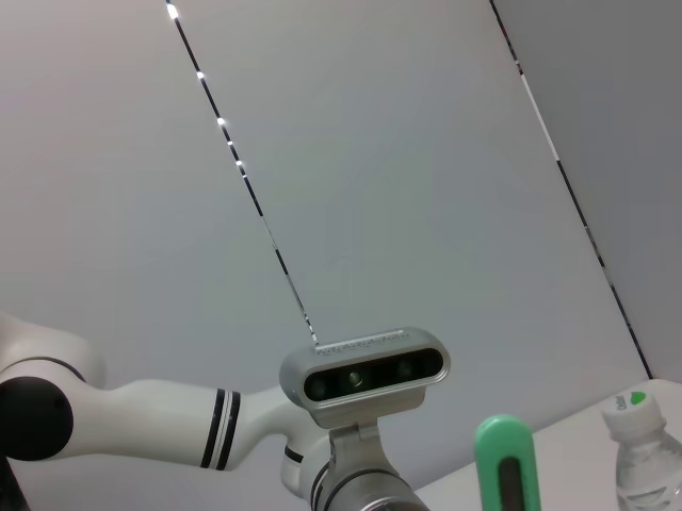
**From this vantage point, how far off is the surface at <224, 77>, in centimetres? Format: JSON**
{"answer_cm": 85.3}

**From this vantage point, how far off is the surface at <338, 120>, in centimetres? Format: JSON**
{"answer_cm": 87.2}

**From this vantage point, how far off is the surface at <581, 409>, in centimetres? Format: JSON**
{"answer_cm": 89.2}

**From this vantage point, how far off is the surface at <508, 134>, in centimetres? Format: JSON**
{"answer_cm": 89.5}

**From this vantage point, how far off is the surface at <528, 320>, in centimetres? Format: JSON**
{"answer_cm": 89.0}

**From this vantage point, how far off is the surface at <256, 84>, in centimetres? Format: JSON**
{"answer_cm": 85.9}

